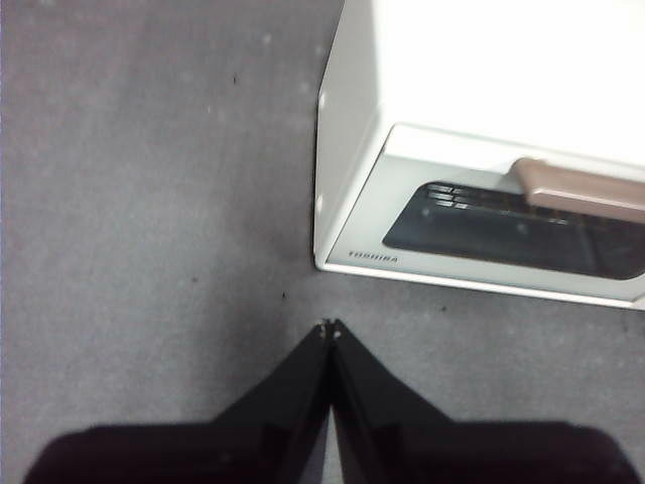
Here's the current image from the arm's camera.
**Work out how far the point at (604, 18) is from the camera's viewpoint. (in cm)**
32.7cm or so.

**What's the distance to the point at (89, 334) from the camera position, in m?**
The point at (89, 334) sits about 0.327m away.

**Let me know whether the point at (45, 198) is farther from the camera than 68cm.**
No

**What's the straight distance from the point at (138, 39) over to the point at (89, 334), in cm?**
roughly 32.0cm

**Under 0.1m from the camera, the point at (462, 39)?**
No

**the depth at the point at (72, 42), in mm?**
459mm from the camera.

